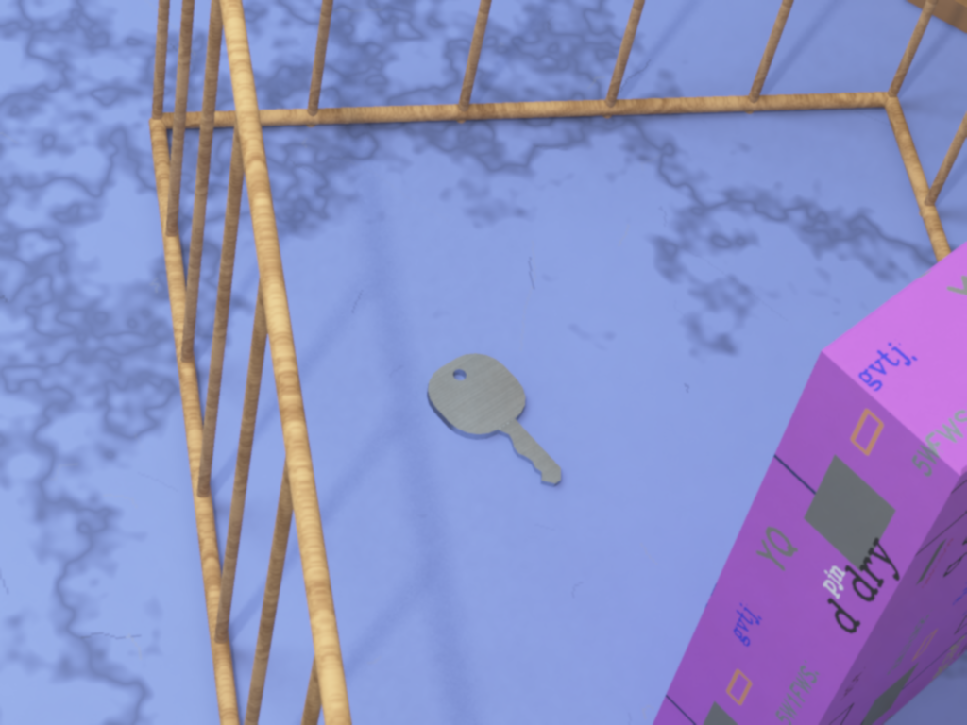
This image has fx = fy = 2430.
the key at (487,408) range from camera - 70.5 cm
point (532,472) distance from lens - 69.8 cm
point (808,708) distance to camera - 58.6 cm
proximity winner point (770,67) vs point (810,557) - Point (810,557)
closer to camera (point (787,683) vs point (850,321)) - Point (787,683)
